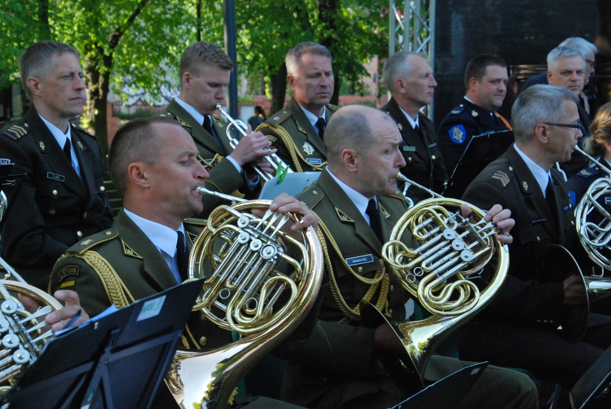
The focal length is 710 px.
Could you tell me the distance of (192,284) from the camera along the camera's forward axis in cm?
195

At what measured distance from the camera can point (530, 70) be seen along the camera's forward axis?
8.78 meters

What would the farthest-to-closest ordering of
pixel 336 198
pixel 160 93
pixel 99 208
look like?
pixel 160 93 > pixel 99 208 > pixel 336 198

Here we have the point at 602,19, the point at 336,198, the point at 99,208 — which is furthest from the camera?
the point at 602,19

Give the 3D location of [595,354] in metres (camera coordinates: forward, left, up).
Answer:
(3.60, -1.46, -0.76)

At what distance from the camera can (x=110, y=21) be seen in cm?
1548

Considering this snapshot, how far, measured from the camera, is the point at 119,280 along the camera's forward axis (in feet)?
8.54

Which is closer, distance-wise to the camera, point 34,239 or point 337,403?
point 337,403

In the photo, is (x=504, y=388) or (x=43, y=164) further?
(x=43, y=164)

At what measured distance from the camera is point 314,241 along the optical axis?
268 cm

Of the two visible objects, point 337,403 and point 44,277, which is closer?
point 337,403

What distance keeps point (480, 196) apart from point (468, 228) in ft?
2.15

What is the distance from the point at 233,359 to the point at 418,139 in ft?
12.1

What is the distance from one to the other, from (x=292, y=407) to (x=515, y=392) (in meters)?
1.13

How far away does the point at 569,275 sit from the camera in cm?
358

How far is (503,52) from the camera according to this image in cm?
1002

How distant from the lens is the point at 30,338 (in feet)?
7.04

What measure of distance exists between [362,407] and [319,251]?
2.59 ft

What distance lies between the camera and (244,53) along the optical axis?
1672 cm

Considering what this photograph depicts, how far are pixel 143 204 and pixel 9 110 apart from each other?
69.7 ft

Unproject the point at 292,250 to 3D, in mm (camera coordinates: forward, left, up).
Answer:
(2874, 54, -185)

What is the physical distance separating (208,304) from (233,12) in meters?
3.76

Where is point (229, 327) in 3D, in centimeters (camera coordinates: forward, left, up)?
(254, 27, -44)
